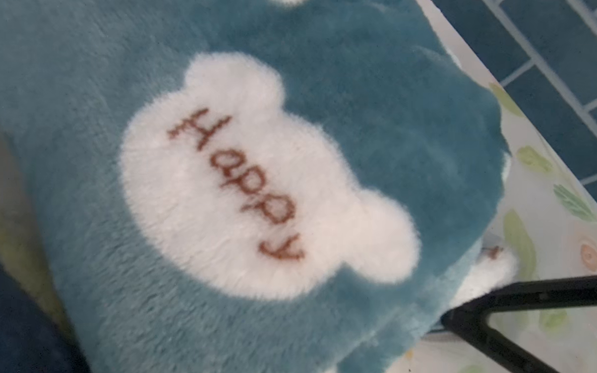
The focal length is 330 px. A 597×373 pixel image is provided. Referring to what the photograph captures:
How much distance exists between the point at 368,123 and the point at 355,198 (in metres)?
0.025

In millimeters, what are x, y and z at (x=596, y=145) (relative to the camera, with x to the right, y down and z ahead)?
(277, -32, 372)

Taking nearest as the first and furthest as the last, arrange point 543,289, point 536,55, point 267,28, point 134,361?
1. point 134,361
2. point 267,28
3. point 543,289
4. point 536,55

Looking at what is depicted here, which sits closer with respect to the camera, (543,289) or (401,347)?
(401,347)

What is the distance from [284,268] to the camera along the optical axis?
0.081m

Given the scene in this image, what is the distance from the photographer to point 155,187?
0.270 ft

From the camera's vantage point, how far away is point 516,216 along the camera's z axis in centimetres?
27.6

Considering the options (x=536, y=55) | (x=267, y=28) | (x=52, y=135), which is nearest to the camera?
(x=52, y=135)

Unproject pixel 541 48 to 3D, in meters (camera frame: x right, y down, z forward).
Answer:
(0.216, -0.113, 0.362)

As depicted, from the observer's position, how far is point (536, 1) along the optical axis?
0.349 m

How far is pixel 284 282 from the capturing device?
3.16 inches

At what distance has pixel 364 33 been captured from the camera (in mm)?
131

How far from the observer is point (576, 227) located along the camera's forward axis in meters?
0.306

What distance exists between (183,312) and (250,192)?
0.107 ft

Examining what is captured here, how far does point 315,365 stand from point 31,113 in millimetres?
103

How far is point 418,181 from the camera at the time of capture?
0.106 metres

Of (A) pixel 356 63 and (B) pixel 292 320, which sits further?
(A) pixel 356 63

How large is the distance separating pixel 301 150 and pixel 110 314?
64 mm

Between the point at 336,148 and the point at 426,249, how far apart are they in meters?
0.037

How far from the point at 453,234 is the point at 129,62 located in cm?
10.8

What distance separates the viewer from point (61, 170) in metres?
0.082

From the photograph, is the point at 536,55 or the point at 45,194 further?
the point at 536,55

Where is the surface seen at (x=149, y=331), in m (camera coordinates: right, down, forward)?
(-0.034, 0.031, 0.069)
